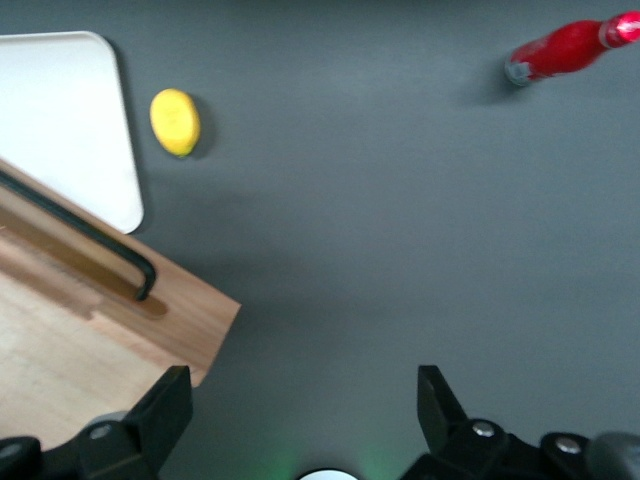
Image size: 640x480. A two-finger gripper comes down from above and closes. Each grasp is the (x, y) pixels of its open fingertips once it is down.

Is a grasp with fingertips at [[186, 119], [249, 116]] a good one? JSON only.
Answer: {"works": false, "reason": "finger_hits_object"}

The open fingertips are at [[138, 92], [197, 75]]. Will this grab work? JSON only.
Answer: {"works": false, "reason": "slips"}

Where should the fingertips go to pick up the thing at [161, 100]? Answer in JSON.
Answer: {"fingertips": [[151, 128], [209, 119]]}

